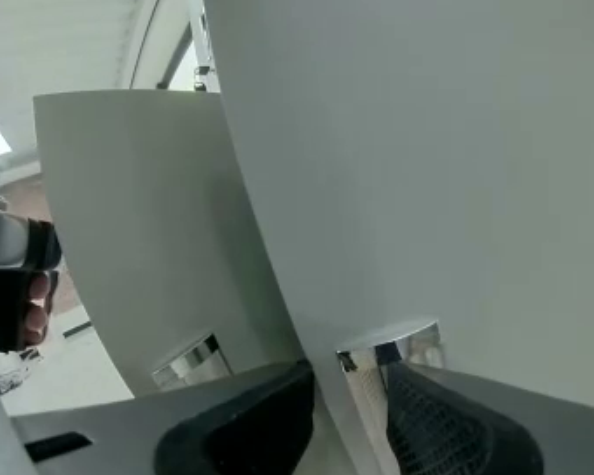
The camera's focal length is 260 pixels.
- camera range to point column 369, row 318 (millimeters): 98
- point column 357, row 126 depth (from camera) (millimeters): 94
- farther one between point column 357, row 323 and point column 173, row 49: point column 173, row 49
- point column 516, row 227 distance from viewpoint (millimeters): 84
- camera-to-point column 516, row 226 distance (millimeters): 84
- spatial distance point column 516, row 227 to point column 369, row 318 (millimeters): 71
